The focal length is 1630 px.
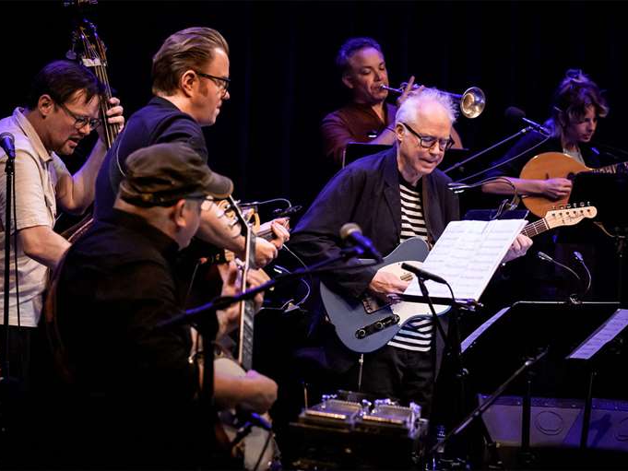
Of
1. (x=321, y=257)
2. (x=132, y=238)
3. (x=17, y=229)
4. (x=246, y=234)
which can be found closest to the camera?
(x=132, y=238)

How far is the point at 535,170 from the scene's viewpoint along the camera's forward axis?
12255 mm

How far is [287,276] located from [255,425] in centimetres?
52

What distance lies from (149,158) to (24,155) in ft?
8.53

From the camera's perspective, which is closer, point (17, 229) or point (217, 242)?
point (217, 242)

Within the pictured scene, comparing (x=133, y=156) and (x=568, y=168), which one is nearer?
(x=133, y=156)

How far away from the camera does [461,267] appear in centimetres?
742

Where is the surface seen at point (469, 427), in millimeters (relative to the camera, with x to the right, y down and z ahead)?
(760, 935, 7968)

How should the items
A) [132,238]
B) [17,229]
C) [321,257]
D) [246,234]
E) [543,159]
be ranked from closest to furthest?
[132,238] → [246,234] → [17,229] → [321,257] → [543,159]

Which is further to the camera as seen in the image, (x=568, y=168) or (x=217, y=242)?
(x=568, y=168)

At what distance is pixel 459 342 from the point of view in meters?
7.39

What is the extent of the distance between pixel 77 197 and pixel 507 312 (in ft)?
8.31

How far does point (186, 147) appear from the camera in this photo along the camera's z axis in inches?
225

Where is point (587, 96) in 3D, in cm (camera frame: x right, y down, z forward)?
(205, -104, 1225)

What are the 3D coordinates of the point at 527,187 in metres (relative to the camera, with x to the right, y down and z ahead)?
(1.56, -0.35, 11.99)

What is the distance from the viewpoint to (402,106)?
9.61 metres

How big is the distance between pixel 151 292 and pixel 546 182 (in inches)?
285

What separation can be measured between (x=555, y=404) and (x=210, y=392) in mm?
4794

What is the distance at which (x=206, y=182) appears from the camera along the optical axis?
18.1ft

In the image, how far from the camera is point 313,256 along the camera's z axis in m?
9.13

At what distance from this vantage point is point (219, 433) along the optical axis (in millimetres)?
5455

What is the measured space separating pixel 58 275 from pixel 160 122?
4.78ft

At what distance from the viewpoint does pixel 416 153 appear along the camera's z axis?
30.3 ft
